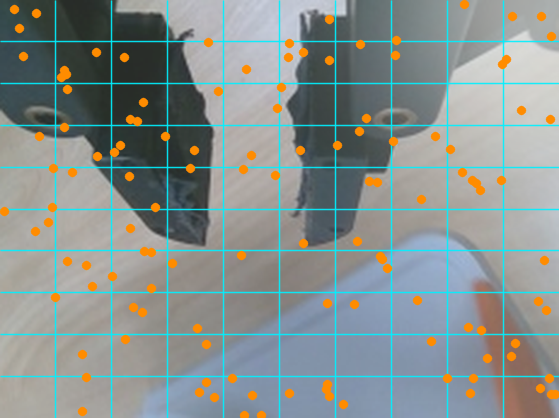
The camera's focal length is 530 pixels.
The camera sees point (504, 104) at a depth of 8.4 inches.
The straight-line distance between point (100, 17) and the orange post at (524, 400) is 6.9 inches.
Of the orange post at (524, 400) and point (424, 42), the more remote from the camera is the orange post at (524, 400).
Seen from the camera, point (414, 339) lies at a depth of 9.5 inches.
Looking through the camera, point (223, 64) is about 11.0 inches away.
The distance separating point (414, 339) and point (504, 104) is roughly 4.4 inches.
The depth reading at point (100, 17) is 3.1 inches.
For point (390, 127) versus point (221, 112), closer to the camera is point (390, 127).
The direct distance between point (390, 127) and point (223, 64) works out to 8.7 inches.
